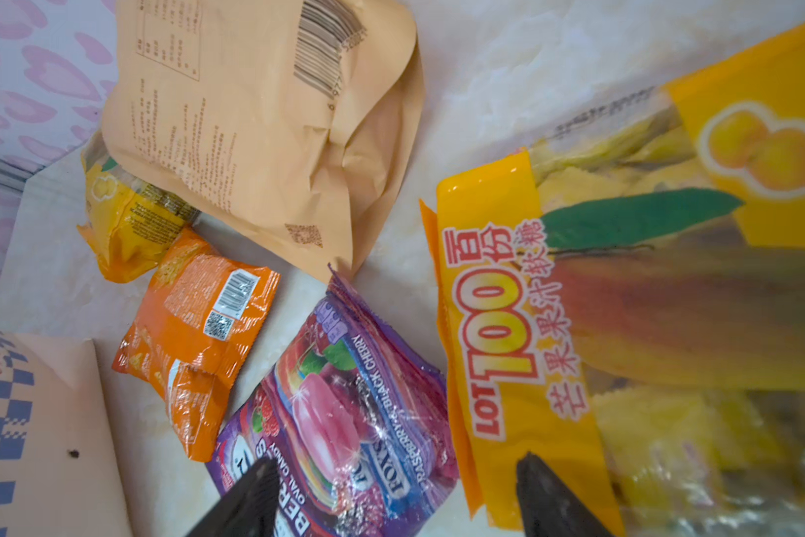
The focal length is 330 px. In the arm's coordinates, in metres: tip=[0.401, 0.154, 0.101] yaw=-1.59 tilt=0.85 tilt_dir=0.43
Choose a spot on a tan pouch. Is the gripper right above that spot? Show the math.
Tan pouch: at (264, 107)
Where the gripper would land: (453, 444)
Offset right in the image ≈ -0.086 m
Offset up in the image ≈ 0.167 m
Image right, in the arm's axes = (cos(yaw), sin(yaw)) = (cos(-1.59), sin(-1.59)) = (-0.019, -1.000)
Image up, in the arm's axes = (-sin(yaw), cos(yaw)) = (1.000, -0.019)
Move = offset right · image right + offset up · image up = -0.086 · (-0.019, -1.000) + 0.167 · (1.000, -0.019) = (0.169, 0.083) m
New position = tip + move = (0.401, 0.154) + (0.169, 0.083) = (0.570, 0.237) m
Length of the move = √(0.169² + 0.083²) = 0.188 m
Lined up (within 0.02 m)? 0.188 ≥ 0.02, so no
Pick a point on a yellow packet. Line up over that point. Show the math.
Yellow packet: at (138, 218)
Where the gripper would land: (453, 444)
Offset right in the image ≈ -0.248 m
Offset up in the image ≈ 0.149 m
Image right, in the arm's axes = (cos(yaw), sin(yaw)) = (cos(-1.59), sin(-1.59)) = (-0.019, -1.000)
Image up, in the arm's axes = (-sin(yaw), cos(yaw)) = (1.000, -0.019)
Move = offset right · image right + offset up · image up = -0.248 · (-0.019, -1.000) + 0.149 · (1.000, -0.019) = (0.154, 0.245) m
New position = tip + move = (0.401, 0.154) + (0.154, 0.245) = (0.555, 0.399) m
Length of the move = √(0.154² + 0.245²) = 0.289 m
Already lined up (within 0.02 m)? 0.289 ≥ 0.02, so no
